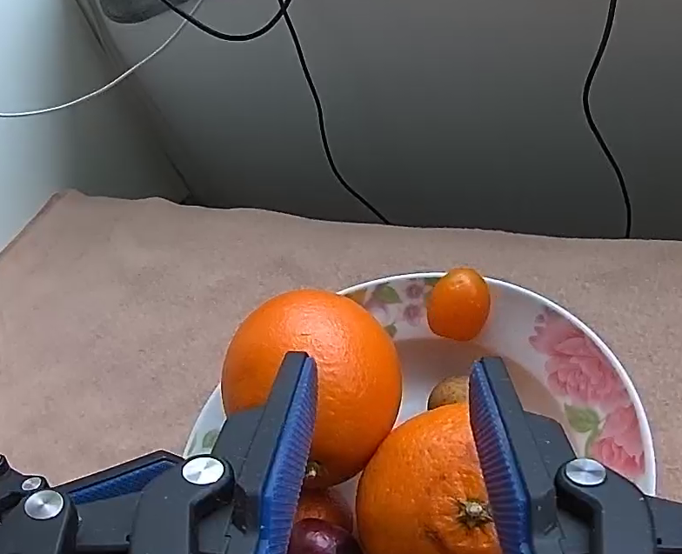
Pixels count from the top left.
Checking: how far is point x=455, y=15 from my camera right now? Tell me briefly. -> Point x=455, y=15 sits about 12.6 in away.
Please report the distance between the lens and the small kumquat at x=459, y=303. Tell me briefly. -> 8.2 in from the camera.
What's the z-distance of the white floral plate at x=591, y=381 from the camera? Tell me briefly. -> Somewhere near 6.9 in.
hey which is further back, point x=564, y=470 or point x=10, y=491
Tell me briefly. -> Farther: point x=10, y=491
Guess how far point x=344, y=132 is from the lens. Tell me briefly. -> The depth is 17.5 in.
